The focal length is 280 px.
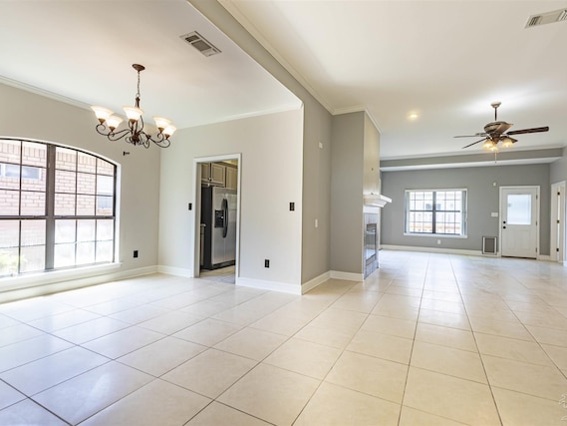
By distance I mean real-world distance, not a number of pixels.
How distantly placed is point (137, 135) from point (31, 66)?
1326 mm

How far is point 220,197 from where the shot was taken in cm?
587

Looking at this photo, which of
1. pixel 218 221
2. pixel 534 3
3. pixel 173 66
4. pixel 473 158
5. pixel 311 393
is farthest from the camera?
pixel 473 158

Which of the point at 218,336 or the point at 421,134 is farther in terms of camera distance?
the point at 421,134

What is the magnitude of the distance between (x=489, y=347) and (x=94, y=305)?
14.1 feet

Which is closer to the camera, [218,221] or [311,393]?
[311,393]

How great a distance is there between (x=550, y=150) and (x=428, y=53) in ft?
20.5

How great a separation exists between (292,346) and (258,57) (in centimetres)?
289

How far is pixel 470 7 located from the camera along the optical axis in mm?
2445

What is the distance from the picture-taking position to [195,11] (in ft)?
7.57

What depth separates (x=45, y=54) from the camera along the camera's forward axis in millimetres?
3113

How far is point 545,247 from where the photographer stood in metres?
7.47

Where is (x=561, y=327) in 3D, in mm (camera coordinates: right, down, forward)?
(2919, 1202, 2825)

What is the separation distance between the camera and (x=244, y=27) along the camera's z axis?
2.75m

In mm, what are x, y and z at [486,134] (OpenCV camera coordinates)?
(3700, -1432, 4957)

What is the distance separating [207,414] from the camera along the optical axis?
1.64m

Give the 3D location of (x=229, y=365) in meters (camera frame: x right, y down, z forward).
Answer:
(-0.41, 1.16, 2.16)

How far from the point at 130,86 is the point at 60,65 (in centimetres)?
71

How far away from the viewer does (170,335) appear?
2699mm

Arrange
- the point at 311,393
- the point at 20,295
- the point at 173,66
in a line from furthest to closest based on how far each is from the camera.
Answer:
the point at 20,295 → the point at 173,66 → the point at 311,393

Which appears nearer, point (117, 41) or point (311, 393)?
point (311, 393)

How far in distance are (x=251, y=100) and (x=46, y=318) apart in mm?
3551

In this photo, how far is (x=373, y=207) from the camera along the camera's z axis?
544cm
